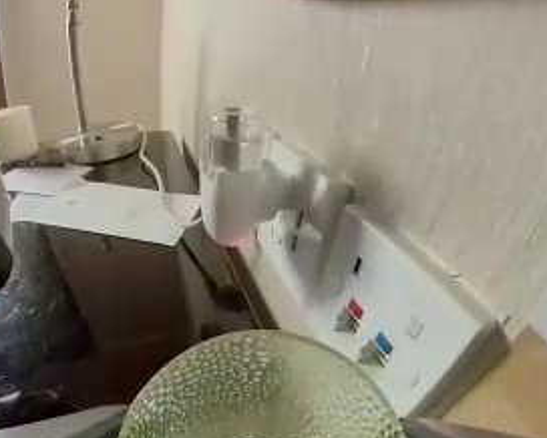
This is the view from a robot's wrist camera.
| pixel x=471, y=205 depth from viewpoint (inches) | 4 |
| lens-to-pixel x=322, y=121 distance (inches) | 7 |
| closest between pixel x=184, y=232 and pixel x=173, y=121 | pixel x=184, y=232 |
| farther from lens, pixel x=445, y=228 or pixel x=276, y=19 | pixel x=276, y=19 |
